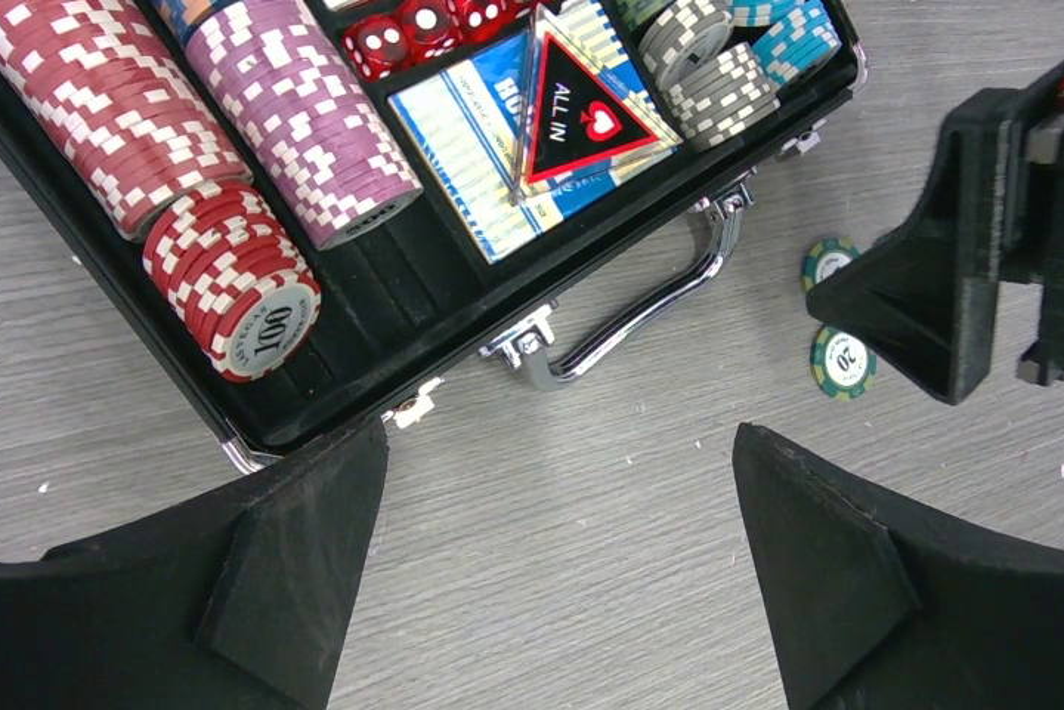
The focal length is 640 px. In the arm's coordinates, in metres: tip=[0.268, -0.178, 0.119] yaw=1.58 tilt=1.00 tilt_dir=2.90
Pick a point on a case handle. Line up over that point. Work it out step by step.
Case handle: at (523, 340)
Going straight down, the gripper lands at: (461, 423)
Error right in the image ≈ 0.014 m
Error up in the image ≈ 0.030 m
Image right, in the arm's axes = (cos(yaw), sin(yaw)) = (cos(1.58), sin(1.58)) = (-0.009, 1.000)
Image up, in the arm's axes = (-sin(yaw), cos(yaw)) = (-1.000, -0.009)
Move = error right × image right + error up × image up = 0.014 × (-0.009, 1.000) + 0.030 × (-1.000, -0.009) = (-0.030, 0.014) m
Goal = tip + move = (0.268, -0.178) + (-0.030, 0.014) = (0.238, -0.164) m
Length of the move = √((-0.030)² + 0.014²) = 0.033 m
Lined up before the move (within 0.02 m)? 0.033 ≥ 0.02, so no
